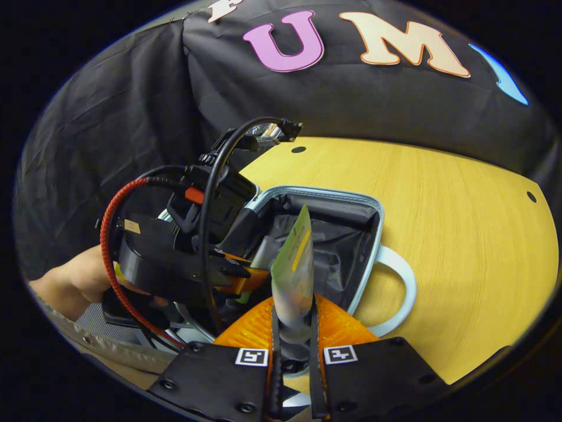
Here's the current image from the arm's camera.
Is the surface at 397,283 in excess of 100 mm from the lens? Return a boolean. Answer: True
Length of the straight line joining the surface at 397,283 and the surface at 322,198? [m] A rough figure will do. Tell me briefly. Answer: Measured point to point, the surface at 397,283 and the surface at 322,198 are 0.22 m apart.
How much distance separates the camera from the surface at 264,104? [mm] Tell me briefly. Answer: The surface at 264,104 sits 652 mm from the camera.
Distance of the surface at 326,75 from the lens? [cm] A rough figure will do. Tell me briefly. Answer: The distance between the lens and the surface at 326,75 is 45 cm.
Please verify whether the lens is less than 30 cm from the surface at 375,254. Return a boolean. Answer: True
